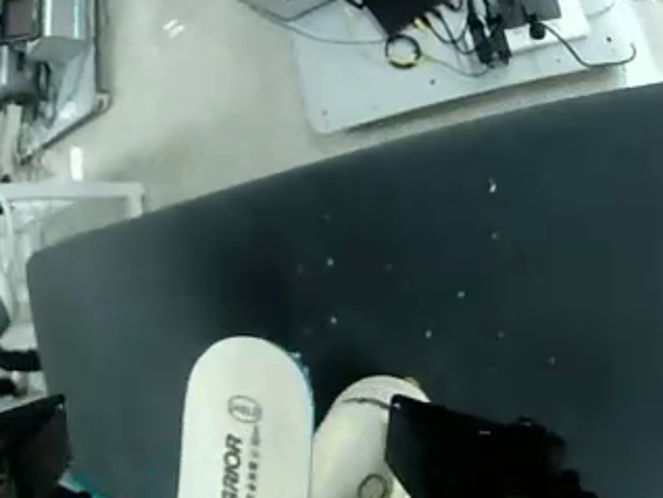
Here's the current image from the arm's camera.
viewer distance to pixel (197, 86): 1.34 metres
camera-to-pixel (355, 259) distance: 0.30 metres
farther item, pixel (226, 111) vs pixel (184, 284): Pixel (226, 111)
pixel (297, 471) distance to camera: 0.16 metres
